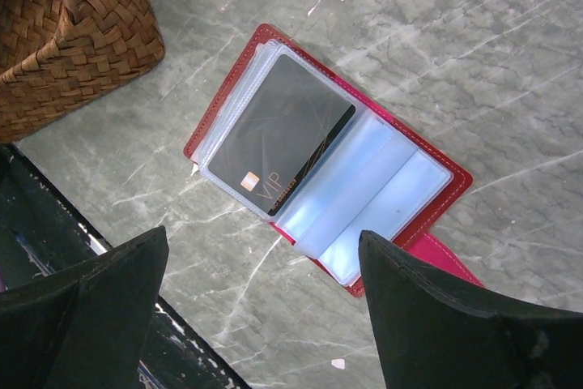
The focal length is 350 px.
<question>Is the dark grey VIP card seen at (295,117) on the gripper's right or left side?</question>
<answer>Right, that's it.</answer>
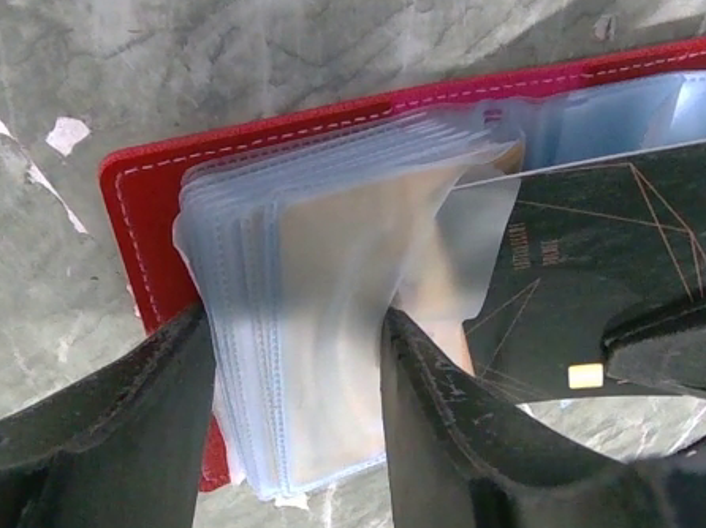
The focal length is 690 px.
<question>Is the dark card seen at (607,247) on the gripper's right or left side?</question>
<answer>Right, that's it.</answer>
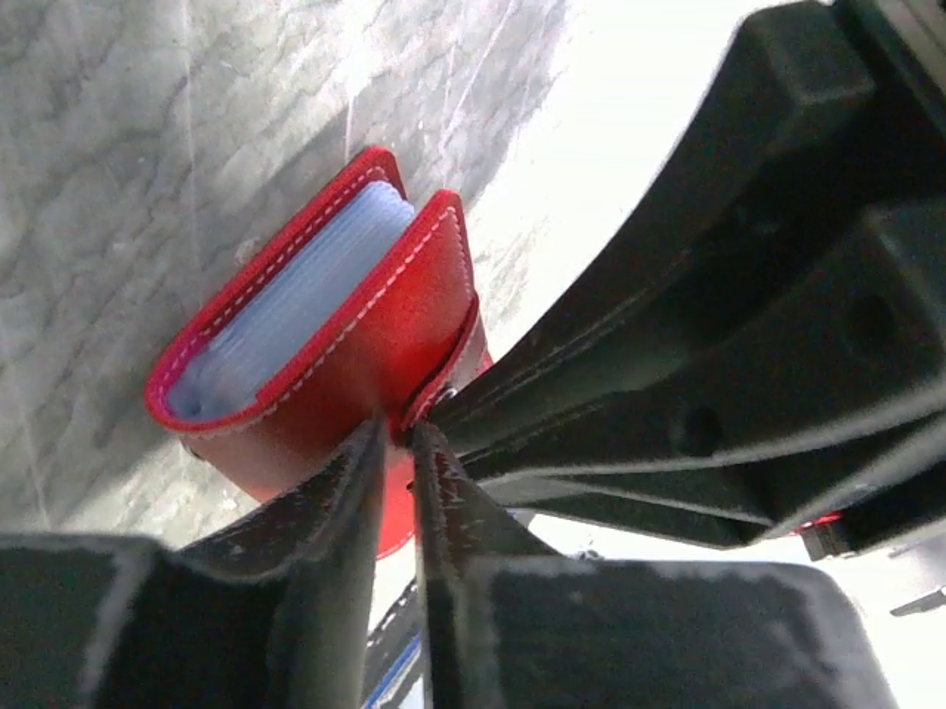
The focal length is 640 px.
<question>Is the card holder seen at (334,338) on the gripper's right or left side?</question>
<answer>Left, that's it.</answer>
